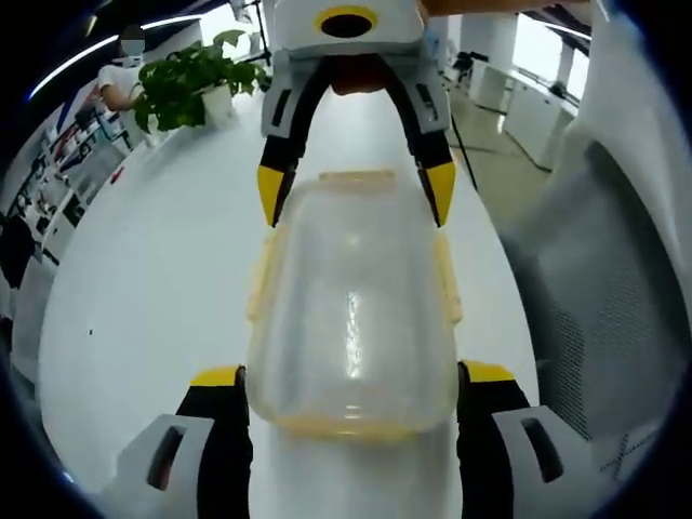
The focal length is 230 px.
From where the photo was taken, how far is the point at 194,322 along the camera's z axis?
0.617ft

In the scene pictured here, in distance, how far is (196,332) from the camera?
7.18 inches

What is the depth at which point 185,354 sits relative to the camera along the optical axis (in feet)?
0.557

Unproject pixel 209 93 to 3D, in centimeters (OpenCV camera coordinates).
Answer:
(-34.1, -39.9, 35.7)

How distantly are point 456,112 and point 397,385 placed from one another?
3.128m

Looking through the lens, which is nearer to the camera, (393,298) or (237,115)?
(393,298)

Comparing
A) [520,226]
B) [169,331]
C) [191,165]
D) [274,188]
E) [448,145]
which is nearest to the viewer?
[448,145]

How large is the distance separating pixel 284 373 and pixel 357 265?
0.377 feet

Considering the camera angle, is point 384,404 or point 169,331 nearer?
point 384,404

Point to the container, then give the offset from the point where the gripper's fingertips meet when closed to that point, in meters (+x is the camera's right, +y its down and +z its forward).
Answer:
[350, 308], offset (0.002, -0.009, 0.069)

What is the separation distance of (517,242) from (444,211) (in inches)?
5.67

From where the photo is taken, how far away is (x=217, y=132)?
1.454 ft

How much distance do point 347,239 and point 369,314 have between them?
7.6cm

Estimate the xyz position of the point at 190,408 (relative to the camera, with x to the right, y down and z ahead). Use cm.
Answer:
(-7.2, 6.6, 6.7)

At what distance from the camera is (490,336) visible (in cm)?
17.1

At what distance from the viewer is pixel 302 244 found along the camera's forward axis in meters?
0.224

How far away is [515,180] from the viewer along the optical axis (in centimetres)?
153.7

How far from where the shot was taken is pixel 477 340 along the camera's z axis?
171mm

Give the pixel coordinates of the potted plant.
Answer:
(195, 81)
